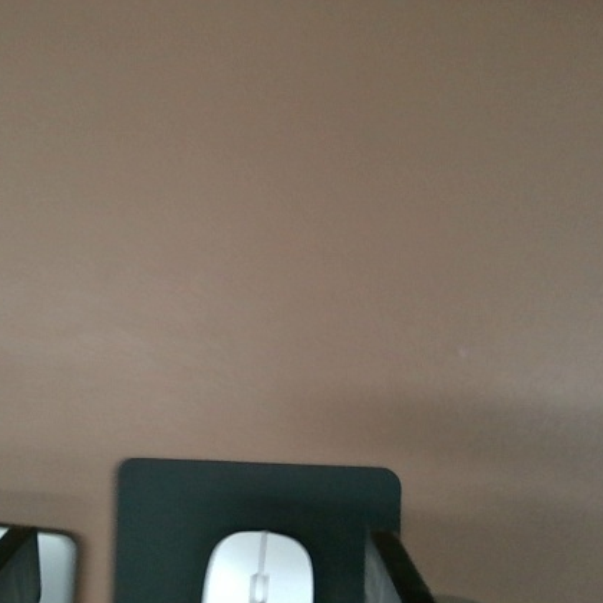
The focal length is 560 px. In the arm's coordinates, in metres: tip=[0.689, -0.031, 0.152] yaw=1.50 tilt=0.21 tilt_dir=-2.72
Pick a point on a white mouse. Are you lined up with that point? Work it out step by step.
White mouse: pixel (256, 602)
Going straight down, the gripper lands at: (247, 483)
Offset right in the picture ~ 0.005 m
Offset up in the picture ~ -0.060 m
Picture right, in the arm's axes = (cos(yaw), sin(yaw)) = (cos(1.50), sin(1.50)) = (0.071, 0.997)
Picture up, in the arm's axes = (-sin(yaw), cos(yaw)) = (-0.997, 0.071)
Move = offset right * picture right + offset up * picture up = 0.005 * (0.071, 0.997) + (-0.060) * (-0.997, 0.071) = (0.060, 0.001) m
Goal = tip + move = (0.689, -0.031) + (0.060, 0.001) = (0.749, -0.030) m
Distance to move = sqrt(0.060**2 + 0.001**2) = 0.060 m
Lined up (within 0.02 m)? 0.060 >= 0.02, so no
